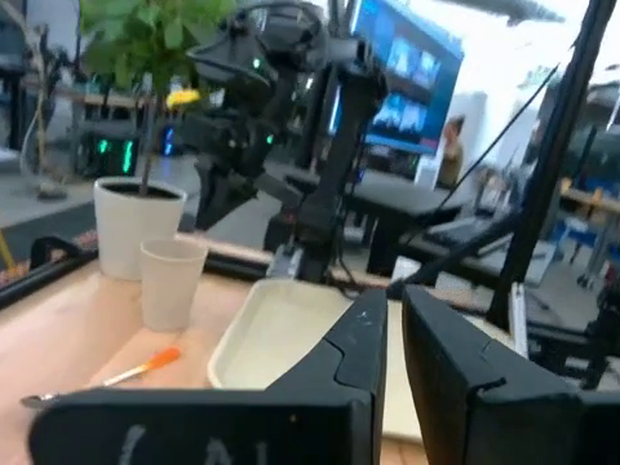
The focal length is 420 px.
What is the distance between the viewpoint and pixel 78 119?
408.6 cm

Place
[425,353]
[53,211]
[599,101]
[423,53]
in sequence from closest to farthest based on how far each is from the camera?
[425,353], [423,53], [53,211], [599,101]

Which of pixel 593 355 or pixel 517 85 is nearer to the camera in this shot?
pixel 593 355

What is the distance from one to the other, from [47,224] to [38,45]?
1877 mm

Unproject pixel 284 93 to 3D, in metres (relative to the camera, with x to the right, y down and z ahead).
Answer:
(-0.028, -0.163, 0.496)

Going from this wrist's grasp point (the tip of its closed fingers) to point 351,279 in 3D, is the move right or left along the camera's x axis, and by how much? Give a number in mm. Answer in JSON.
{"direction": "right", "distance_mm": 62}

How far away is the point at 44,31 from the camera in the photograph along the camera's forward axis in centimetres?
409.1

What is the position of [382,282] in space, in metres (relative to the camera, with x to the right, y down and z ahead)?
(0.152, 0.103, 0.857)

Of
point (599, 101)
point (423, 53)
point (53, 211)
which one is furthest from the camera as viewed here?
point (599, 101)

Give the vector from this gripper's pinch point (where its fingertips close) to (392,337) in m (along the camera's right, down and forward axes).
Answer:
(0.111, 0.148, 0.550)

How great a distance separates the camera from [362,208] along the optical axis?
1.077 m

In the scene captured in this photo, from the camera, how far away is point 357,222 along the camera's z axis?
42.97 inches

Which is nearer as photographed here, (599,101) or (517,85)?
(517,85)

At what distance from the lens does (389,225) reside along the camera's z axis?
3.446 ft

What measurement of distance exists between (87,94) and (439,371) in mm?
4731

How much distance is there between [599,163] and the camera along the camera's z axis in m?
4.624

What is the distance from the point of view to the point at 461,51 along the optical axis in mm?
1474

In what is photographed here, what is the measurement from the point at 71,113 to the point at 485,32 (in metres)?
4.066

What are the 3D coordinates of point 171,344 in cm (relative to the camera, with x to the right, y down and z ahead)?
(-17.0, 13.9, 53.5)

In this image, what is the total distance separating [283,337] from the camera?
1.965 feet

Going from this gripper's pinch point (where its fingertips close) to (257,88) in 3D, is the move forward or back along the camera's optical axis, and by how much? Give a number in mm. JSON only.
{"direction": "forward", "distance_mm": 344}

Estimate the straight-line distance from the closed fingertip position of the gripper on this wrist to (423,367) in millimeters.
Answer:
29

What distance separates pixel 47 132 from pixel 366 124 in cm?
426.7

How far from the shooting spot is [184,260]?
0.530 metres

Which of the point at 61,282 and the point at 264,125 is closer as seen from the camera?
the point at 264,125

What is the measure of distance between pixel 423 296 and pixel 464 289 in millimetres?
919

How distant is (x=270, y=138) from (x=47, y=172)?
4.111 m
